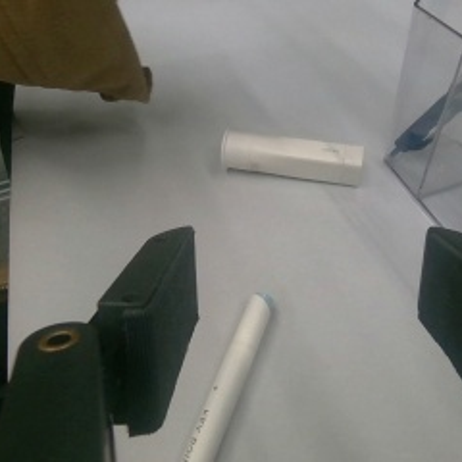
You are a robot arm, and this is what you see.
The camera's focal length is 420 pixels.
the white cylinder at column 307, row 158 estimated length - 0.087 metres.
